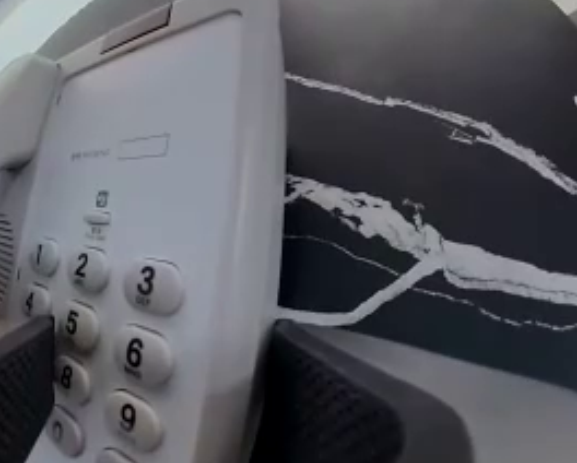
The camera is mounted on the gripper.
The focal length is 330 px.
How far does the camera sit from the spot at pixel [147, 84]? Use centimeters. ~9.6cm
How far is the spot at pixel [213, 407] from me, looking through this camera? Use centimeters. ~7.4cm
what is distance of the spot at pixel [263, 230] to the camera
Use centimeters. ~8.5cm
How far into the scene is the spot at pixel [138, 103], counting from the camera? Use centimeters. ~9.6cm
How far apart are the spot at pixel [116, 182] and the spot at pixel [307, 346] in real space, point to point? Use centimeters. ~7.2cm
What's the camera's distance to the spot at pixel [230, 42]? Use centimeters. ~8.5cm
